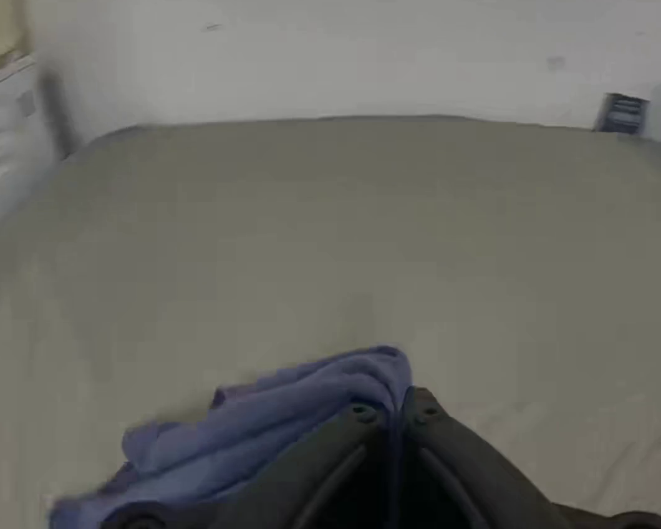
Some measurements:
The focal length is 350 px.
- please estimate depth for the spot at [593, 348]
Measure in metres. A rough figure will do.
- 0.34 m
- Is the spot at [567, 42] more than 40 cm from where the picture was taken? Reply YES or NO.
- YES
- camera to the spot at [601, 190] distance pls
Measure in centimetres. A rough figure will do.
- 57 cm
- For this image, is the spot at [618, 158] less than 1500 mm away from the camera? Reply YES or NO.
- YES
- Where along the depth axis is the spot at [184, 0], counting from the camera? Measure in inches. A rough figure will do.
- 29 in
